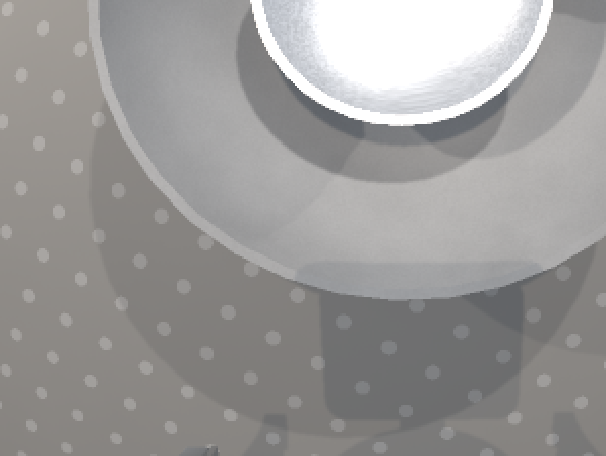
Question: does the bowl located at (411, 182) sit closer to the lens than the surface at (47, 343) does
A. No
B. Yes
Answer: B

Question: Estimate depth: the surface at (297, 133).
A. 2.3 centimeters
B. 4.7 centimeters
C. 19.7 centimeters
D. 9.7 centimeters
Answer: C

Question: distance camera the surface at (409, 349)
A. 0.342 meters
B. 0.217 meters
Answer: B

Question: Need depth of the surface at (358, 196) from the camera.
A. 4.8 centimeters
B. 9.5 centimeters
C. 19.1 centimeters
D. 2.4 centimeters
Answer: C

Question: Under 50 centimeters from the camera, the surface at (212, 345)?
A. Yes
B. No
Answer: A

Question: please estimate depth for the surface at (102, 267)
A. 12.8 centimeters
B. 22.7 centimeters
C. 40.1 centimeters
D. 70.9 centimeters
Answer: B

